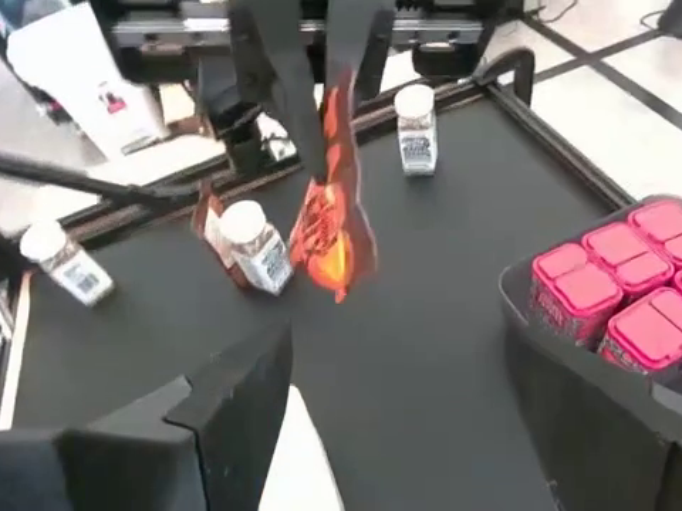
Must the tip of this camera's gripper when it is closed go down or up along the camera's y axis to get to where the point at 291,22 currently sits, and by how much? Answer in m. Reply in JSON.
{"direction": "up", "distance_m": 0.115}

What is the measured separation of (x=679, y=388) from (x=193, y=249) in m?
0.56

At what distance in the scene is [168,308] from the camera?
0.56m

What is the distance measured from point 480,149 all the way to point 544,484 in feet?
1.38

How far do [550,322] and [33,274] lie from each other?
26.27 inches

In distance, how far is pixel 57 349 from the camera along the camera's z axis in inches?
22.06

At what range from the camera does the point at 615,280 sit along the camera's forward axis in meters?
0.36

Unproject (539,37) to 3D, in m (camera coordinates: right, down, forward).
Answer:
(1.016, -1.117, 2.301)

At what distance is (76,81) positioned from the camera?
209.8 centimetres

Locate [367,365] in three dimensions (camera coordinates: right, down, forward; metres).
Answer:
(0.027, 0.111, 0.461)

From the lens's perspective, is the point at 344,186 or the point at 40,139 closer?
the point at 344,186

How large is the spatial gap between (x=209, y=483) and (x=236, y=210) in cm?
43.6

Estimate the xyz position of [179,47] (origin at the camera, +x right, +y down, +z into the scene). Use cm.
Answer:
(-7.5, -9.7, 21.6)

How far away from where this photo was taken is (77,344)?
558 mm

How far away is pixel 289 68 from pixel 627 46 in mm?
2524

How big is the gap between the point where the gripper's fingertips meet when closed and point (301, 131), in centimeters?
10.9

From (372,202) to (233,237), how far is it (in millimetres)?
208

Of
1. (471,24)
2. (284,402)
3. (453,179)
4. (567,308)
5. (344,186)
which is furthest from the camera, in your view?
(453,179)

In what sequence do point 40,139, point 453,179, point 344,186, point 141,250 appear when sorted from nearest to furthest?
point 344,186
point 453,179
point 141,250
point 40,139

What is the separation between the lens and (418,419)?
1.364 feet

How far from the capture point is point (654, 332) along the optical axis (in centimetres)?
32.9

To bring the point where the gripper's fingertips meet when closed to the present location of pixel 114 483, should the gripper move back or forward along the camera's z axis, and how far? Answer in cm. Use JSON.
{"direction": "back", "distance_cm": 6.7}

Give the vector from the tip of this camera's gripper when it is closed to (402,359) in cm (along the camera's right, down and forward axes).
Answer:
(4.7, 8.5, 34.7)

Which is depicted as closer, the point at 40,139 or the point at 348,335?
the point at 348,335

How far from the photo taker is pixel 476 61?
0.24 meters

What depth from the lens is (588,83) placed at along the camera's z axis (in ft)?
6.52

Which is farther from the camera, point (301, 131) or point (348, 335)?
point (348, 335)
